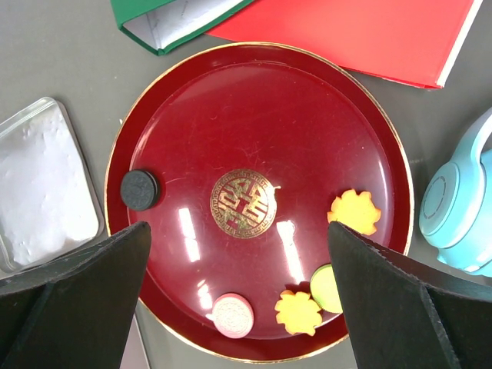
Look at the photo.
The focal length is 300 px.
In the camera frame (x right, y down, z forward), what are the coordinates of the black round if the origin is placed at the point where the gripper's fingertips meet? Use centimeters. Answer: (-11.1, -1.7, 17.4)
